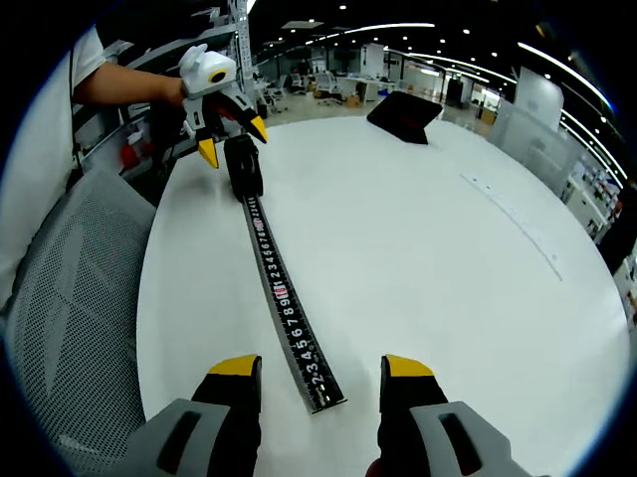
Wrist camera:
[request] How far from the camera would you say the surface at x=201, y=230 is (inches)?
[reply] 10.2 in
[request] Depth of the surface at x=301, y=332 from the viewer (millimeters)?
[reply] 159 mm
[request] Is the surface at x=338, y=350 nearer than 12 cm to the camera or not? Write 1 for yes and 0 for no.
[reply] 0
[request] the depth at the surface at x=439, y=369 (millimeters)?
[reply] 143 mm
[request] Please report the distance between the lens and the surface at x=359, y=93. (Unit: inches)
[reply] 135.3 in
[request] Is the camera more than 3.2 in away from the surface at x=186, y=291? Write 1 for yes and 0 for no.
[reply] 1
